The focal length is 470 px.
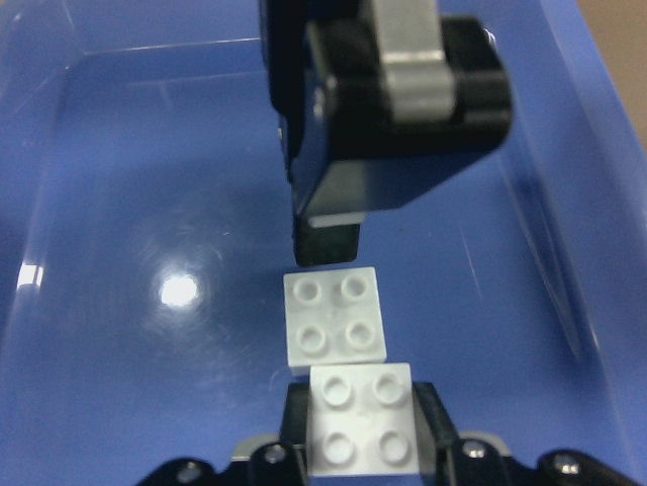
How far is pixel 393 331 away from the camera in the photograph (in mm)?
171

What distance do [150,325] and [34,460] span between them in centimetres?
5.7

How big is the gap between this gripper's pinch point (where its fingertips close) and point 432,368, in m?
0.03

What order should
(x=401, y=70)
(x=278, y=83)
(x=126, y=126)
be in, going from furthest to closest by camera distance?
1. (x=126, y=126)
2. (x=278, y=83)
3. (x=401, y=70)

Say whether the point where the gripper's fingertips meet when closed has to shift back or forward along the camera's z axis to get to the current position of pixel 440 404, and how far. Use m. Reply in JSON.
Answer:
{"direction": "back", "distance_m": 0.021}

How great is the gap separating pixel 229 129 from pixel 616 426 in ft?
0.62

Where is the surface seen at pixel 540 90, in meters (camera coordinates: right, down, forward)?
(0.094, -0.067, 0.203)

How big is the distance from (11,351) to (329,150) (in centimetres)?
16.5

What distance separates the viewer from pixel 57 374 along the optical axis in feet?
0.56

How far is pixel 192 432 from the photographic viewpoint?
0.16m

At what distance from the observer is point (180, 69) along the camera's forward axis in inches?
9.10

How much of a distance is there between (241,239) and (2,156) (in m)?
0.11

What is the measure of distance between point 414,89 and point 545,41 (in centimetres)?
16.9

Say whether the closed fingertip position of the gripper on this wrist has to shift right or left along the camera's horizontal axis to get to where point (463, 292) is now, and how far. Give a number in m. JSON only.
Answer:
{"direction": "right", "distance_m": 0.040}

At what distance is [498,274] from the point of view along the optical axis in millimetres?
178

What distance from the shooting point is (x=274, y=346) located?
171 millimetres

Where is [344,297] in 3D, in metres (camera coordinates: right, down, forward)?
(0.006, 0.017, 0.156)

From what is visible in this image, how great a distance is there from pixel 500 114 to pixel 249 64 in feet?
0.61

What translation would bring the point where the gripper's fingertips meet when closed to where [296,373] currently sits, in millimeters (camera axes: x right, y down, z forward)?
(-22, -14, 0)

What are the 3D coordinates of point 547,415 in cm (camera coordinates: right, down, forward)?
(7.4, 5.7, 15.6)

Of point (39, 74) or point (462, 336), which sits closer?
point (462, 336)

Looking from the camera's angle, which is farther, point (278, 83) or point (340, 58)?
point (278, 83)

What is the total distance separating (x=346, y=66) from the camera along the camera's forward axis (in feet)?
0.22

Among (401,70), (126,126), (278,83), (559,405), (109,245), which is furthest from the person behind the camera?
(126,126)

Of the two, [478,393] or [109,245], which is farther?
[109,245]

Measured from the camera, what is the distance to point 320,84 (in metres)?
0.07

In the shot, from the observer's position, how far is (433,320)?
0.17 meters
